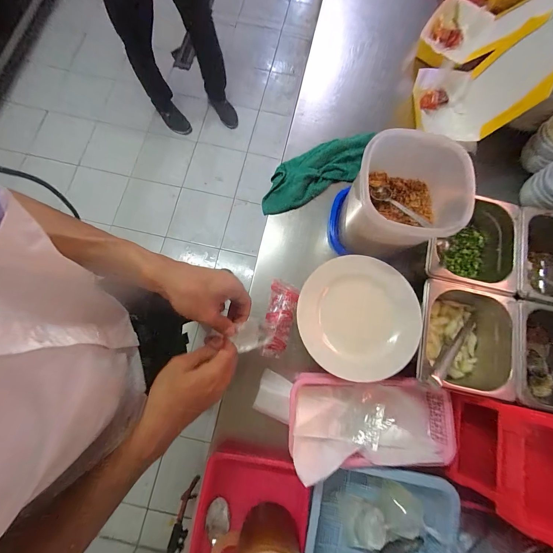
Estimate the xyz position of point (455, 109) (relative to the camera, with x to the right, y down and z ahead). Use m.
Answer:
(0.432, -0.403, 0.662)

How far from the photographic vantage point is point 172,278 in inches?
12.41

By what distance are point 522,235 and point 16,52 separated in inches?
102.07

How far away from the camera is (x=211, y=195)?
1.52m

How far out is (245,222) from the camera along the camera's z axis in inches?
58.99

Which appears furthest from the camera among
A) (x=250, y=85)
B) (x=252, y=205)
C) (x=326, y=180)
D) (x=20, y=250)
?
(x=250, y=85)

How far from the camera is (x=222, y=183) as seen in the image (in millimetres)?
1518

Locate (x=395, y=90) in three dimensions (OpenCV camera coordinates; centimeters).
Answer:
(35.9, -56.4, 82.9)

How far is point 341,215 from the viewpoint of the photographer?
2.079 feet

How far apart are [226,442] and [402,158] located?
632mm

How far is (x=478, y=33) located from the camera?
0.70 metres

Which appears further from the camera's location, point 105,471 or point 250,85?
point 250,85

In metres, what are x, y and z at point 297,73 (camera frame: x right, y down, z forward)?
(0.135, -1.288, 1.725)

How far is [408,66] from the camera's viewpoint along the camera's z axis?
0.73 meters

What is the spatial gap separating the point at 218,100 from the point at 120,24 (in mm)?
540

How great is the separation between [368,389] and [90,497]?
41.9cm

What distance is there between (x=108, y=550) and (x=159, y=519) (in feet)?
0.62

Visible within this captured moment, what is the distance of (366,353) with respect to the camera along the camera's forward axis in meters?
0.44

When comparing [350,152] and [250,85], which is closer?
[350,152]

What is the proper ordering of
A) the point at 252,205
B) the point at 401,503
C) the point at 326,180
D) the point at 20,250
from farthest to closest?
the point at 252,205, the point at 326,180, the point at 401,503, the point at 20,250

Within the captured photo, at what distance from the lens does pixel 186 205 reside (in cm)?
151.4

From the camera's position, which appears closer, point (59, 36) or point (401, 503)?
point (401, 503)

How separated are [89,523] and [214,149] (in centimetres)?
158.7
